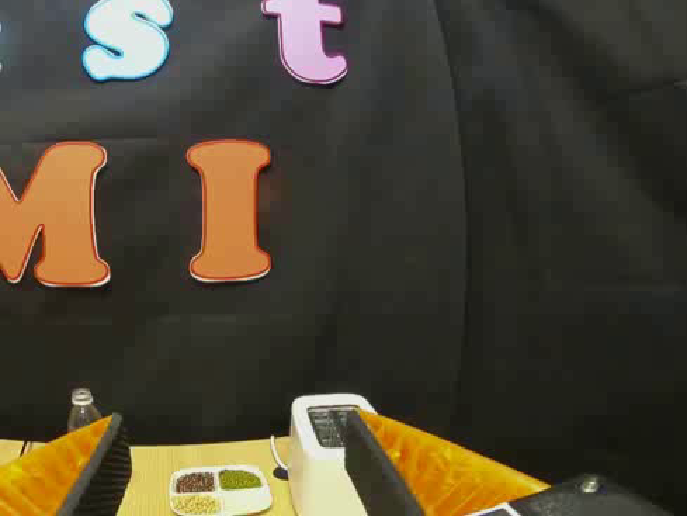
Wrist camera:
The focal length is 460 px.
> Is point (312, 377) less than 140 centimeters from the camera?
yes
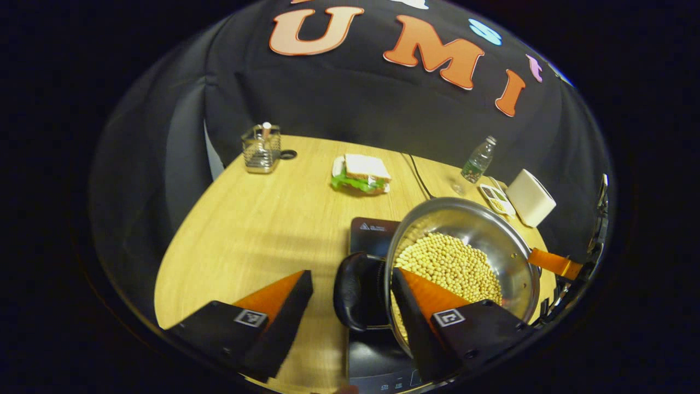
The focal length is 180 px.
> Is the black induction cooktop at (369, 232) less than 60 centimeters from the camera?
yes
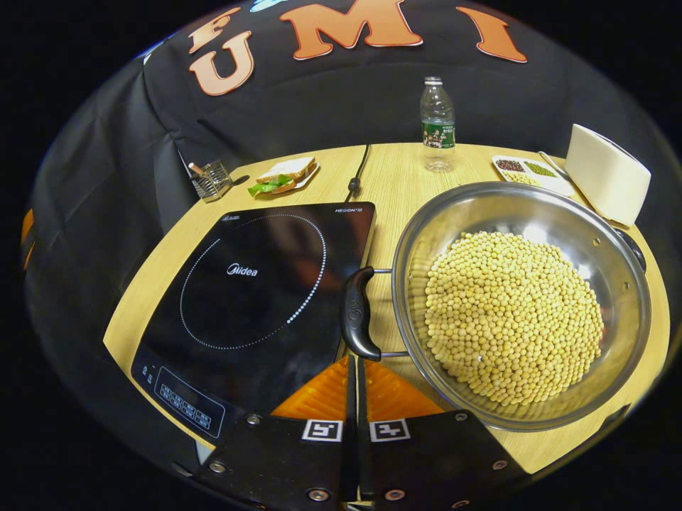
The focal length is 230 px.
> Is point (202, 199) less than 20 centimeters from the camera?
no
